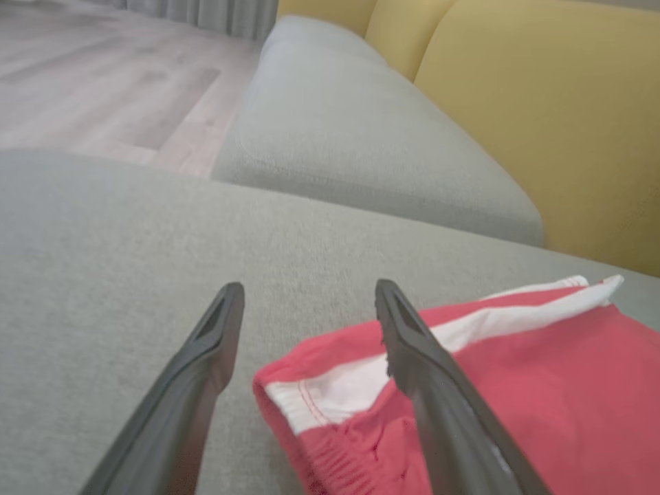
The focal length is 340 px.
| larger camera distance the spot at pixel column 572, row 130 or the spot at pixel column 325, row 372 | The spot at pixel column 572, row 130 |
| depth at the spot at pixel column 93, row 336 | 156 millimetres |
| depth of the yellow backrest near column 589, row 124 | 605 millimetres |
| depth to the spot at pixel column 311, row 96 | 673 millimetres |
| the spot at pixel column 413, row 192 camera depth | 514 millimetres |
